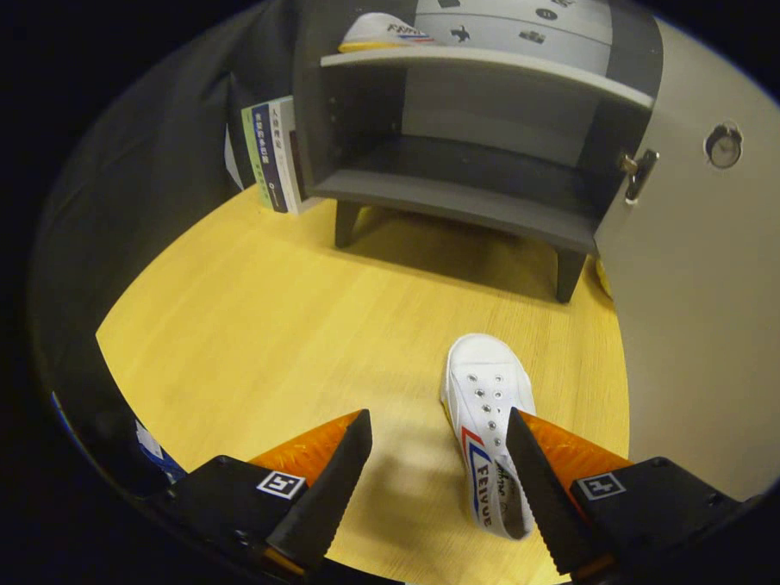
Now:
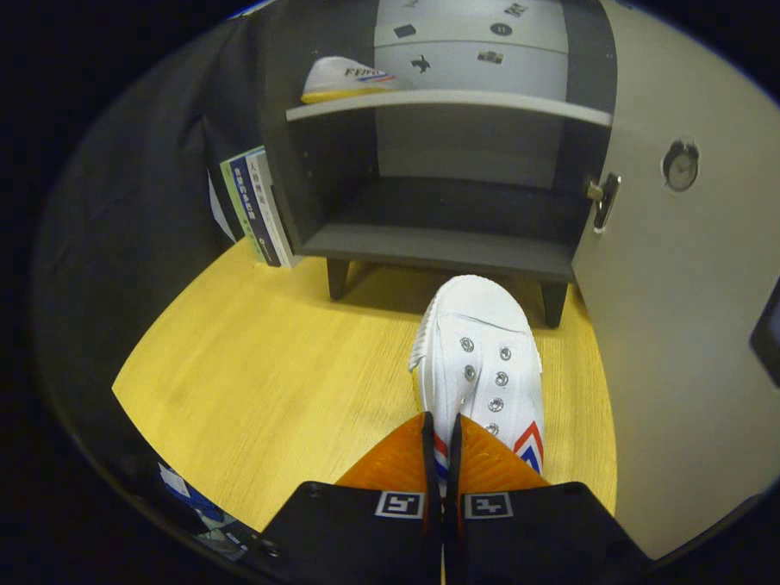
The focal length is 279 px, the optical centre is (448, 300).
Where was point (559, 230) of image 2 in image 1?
[582, 204]
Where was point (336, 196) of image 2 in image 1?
[356, 144]
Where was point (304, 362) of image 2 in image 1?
[297, 311]
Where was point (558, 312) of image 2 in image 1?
[570, 288]
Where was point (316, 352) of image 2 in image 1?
[312, 302]
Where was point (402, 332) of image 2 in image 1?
[406, 287]
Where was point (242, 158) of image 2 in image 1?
[265, 105]
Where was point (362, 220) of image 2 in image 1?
[380, 169]
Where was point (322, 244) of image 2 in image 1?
[336, 186]
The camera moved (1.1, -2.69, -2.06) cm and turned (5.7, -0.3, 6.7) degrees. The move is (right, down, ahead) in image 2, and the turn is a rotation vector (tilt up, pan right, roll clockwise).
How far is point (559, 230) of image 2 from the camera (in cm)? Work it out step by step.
In image 1: (582, 204)
Lens distortion: too large to triangulate
Estimated depth ≈ 39.1 cm
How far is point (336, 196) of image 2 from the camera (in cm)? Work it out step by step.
In image 1: (356, 144)
Lens distortion: too large to triangulate
Estimated depth ≈ 38.1 cm
